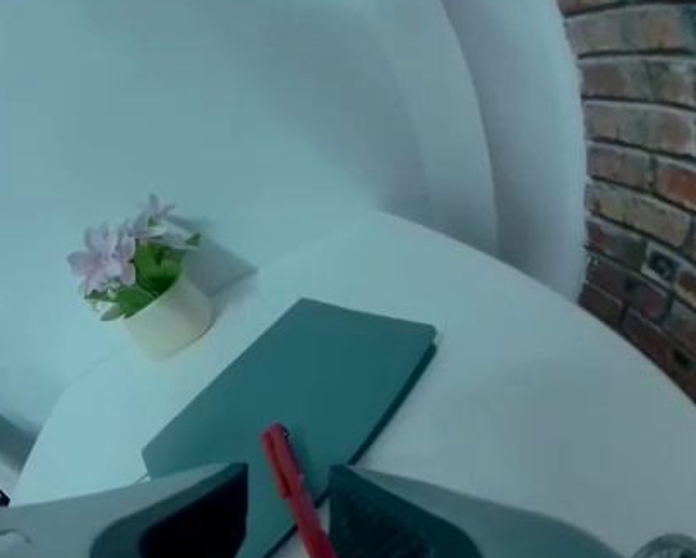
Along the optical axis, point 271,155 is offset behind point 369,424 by 239 mm.
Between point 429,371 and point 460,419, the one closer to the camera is point 460,419.
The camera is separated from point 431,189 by 482 mm.
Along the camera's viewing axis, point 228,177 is 371 mm out.
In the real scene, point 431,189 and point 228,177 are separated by 344 mm, point to point.
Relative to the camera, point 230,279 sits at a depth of 426 mm.
